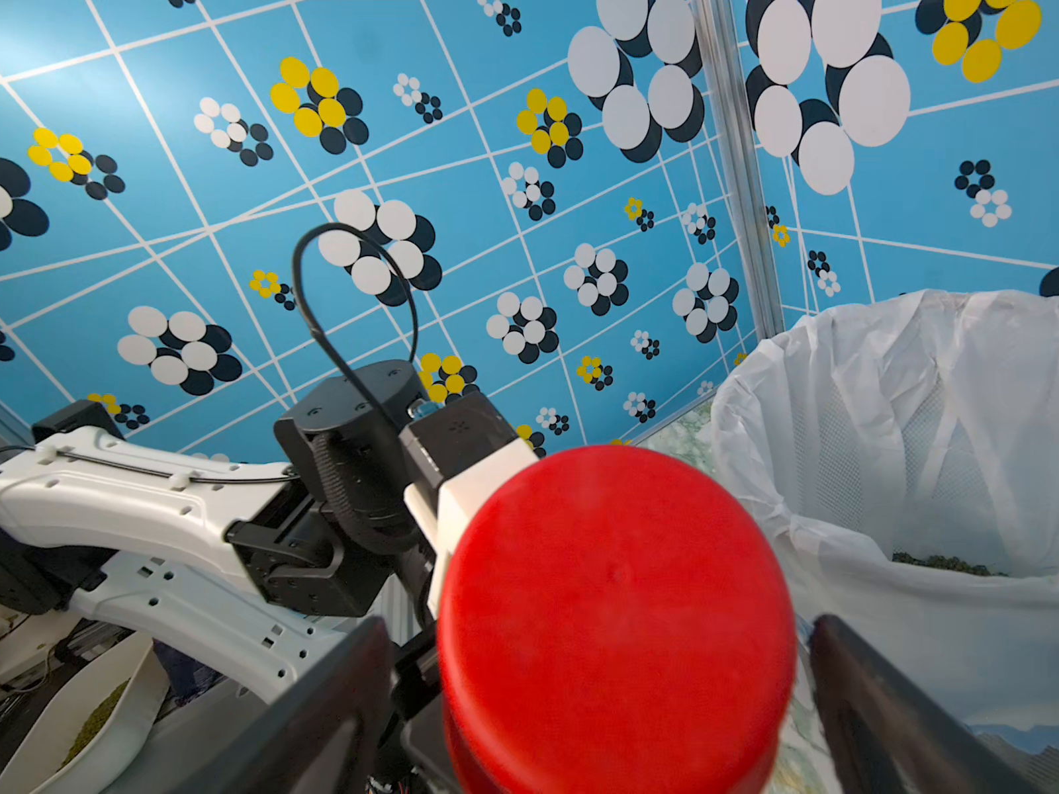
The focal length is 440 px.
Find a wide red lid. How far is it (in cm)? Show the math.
Pixel: (615, 619)
Opposite edges: (439, 619), (793, 619)
Span in pixels = 793 - 439 = 354 px
Physical span ≈ 5.8 cm
Distance from the camera = focal length * physical span / span in pixels = 440 * 5.8 / 354 = 7.2 cm
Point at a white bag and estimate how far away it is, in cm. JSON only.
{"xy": [960, 447], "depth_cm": 34.7}
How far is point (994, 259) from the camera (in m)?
0.480
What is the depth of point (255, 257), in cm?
53.6
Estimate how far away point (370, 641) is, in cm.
8.8
